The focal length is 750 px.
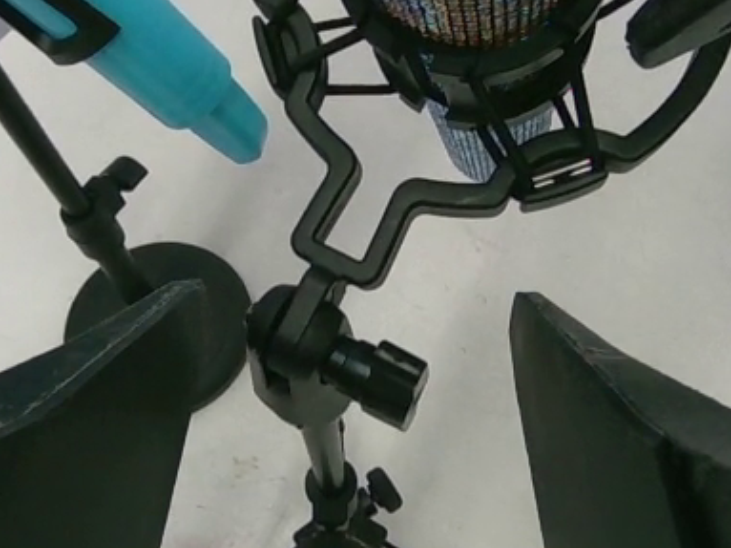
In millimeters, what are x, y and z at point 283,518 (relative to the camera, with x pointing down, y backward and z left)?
(135, -429, 45)

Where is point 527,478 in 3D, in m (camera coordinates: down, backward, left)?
(0.117, -0.437, -0.093)

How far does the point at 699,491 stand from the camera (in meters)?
0.062

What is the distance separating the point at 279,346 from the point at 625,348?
375mm

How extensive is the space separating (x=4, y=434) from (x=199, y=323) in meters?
0.075

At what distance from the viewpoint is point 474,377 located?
0.463 meters

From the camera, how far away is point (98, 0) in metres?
0.210

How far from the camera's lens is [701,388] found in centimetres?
45.9

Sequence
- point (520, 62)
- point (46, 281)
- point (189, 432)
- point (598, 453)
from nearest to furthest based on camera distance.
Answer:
point (598, 453), point (520, 62), point (189, 432), point (46, 281)

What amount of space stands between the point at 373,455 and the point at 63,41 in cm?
30.1

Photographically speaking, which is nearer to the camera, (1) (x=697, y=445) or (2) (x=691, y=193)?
(1) (x=697, y=445)

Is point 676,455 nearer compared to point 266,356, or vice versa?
point 676,455

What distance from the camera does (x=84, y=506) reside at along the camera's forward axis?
0.317 feet

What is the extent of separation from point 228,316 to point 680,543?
41.4 centimetres

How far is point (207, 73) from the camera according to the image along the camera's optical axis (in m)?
0.246

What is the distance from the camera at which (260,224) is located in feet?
1.675

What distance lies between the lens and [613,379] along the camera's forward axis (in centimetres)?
9.7

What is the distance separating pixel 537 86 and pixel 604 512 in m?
0.082

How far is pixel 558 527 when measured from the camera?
0.369ft

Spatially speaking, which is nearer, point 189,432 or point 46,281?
point 189,432

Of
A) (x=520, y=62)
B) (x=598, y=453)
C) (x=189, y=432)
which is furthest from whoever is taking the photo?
(x=189, y=432)

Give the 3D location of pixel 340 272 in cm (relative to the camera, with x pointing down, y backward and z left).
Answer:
(-0.1, -14.6, 0.5)

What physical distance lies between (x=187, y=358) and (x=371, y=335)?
0.336 m
